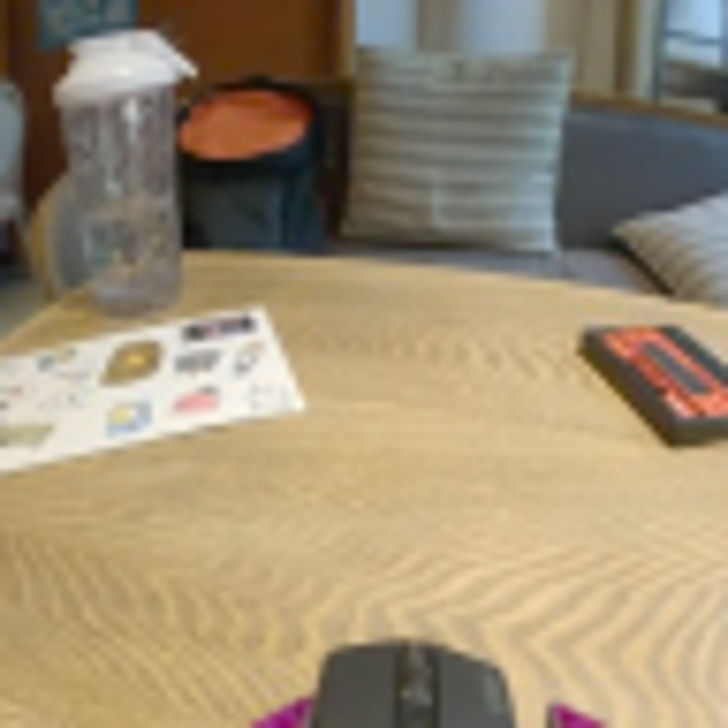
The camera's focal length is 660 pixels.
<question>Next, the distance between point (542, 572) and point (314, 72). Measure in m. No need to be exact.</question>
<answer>2.75 m</answer>
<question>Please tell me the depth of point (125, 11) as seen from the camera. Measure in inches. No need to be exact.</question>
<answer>103 in</answer>
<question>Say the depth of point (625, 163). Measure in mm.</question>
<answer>1223 mm</answer>
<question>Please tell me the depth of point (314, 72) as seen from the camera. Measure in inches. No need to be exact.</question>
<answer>104 in</answer>
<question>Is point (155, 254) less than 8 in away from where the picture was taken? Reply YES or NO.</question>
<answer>NO</answer>
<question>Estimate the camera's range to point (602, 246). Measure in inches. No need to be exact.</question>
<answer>51 in</answer>
